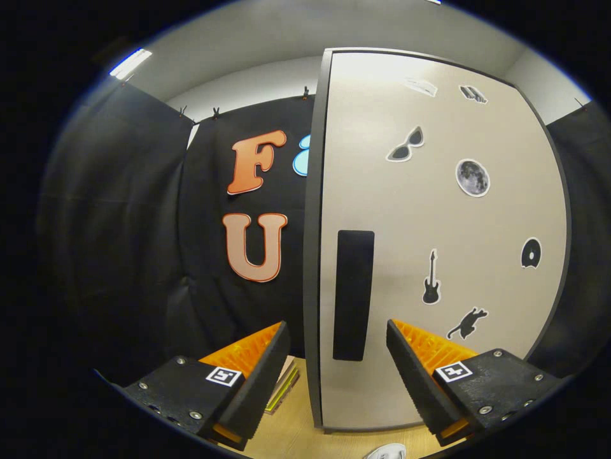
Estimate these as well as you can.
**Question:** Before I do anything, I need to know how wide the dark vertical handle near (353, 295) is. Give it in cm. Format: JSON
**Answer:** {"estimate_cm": 2.9}

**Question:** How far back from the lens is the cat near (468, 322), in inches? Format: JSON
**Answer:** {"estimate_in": 7.3}

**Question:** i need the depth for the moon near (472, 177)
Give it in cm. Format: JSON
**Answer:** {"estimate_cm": 18.2}

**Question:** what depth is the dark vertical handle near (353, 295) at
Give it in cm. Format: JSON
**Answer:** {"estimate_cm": 17.0}

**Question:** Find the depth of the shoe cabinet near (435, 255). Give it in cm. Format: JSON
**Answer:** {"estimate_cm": 18.8}

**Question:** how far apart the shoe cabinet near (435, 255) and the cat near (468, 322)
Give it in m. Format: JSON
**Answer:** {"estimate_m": 0.107}

